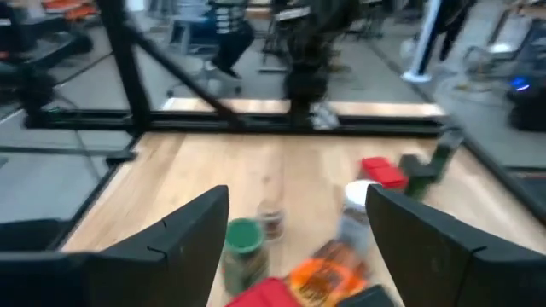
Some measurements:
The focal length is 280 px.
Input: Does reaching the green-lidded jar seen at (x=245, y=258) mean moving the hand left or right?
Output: Confirmed: left.
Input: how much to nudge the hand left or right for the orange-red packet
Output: Approximately 5.7 centimetres to the right.
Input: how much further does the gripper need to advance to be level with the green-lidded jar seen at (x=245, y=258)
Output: Approximately 12.4 centimetres.
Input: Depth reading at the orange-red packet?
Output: Depth: 33.9 centimetres.
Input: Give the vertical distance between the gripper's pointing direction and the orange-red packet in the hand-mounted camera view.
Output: You need 21.2 centimetres down.
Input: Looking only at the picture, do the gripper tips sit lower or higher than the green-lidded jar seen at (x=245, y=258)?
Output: The gripper tips are higher in the picture.
